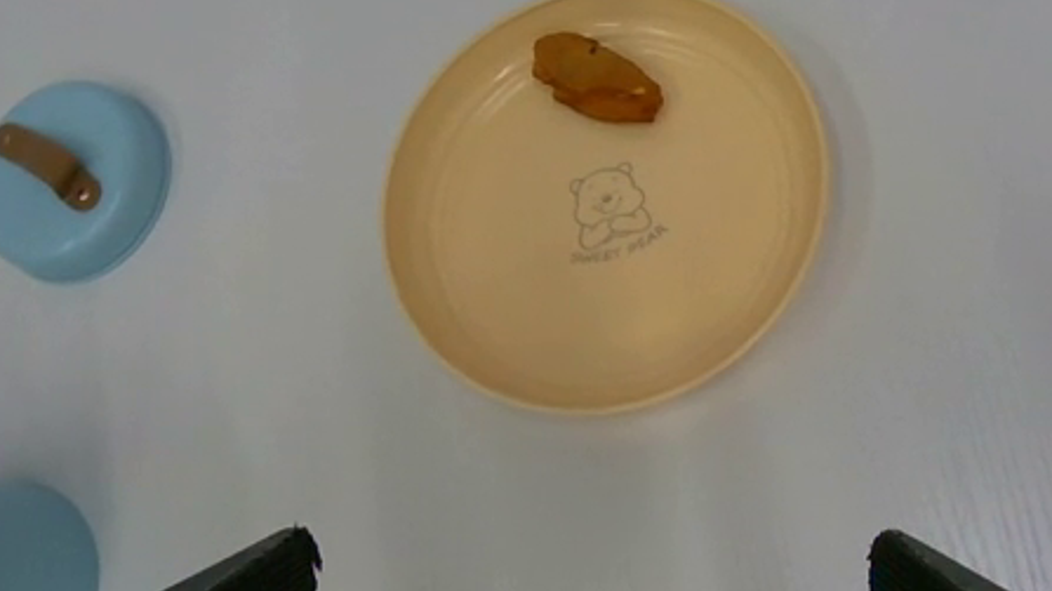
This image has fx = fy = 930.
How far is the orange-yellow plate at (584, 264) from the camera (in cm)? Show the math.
Actual size ≈ 20.2 cm
Opposite edges: (444, 360), (769, 35)
Size in the image = √((769 − 444)² + (360 − 35)²) = 460 px
Distance = focal length × actual size ÷ size in the image = 930 × 20.2 ÷ 460 = 40.8 cm
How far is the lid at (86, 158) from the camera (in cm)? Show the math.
Actual size ≈ 10.6 cm
Opposite edges: (15, 265), (128, 96)
Size in the image = √((128 − 15)² + (265 − 96)²) = 203 px
Distance = focal length × actual size ÷ size in the image = 930 × 10.6 ÷ 203 = 48.6 cm
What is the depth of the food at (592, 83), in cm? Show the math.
Actual size ≈ 3.0 cm
Opposite edges: (577, 111), (611, 52)
Size in the image = √((611 − 577)² + (111 − 52)²) = 68 px
Distance = focal length × actual size ÷ size in the image = 930 × 3.0 ÷ 68 = 41.0 cm
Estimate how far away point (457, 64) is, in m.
0.430
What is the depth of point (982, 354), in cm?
37.4
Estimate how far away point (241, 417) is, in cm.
44.9
